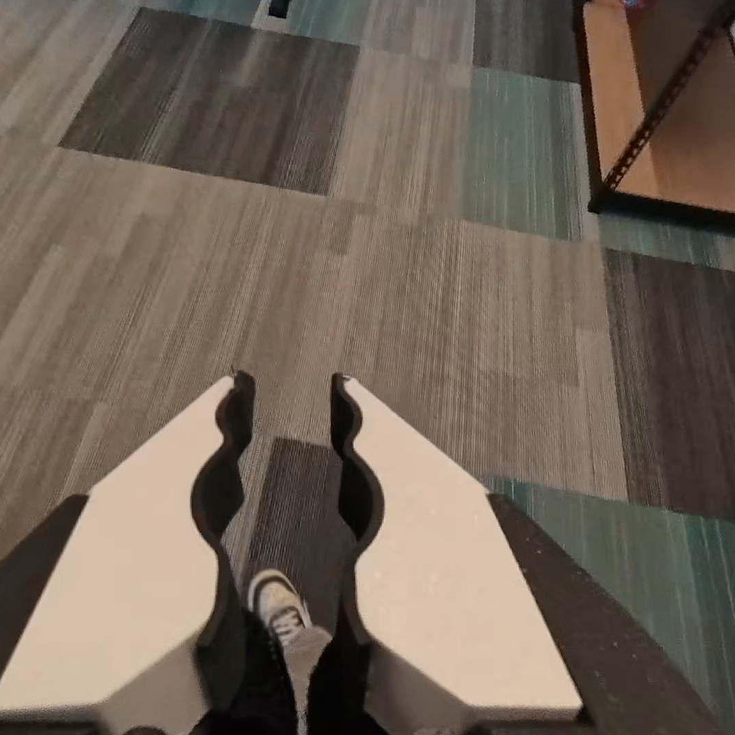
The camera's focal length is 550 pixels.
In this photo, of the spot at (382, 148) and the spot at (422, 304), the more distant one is the spot at (382, 148).
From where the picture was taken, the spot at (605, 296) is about 1.9 metres away.
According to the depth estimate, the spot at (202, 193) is 1.9 metres from the camera.
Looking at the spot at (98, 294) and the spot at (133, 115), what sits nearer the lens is the spot at (98, 294).
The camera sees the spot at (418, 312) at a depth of 1.7 metres.
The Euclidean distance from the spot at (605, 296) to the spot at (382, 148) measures 0.9 metres.
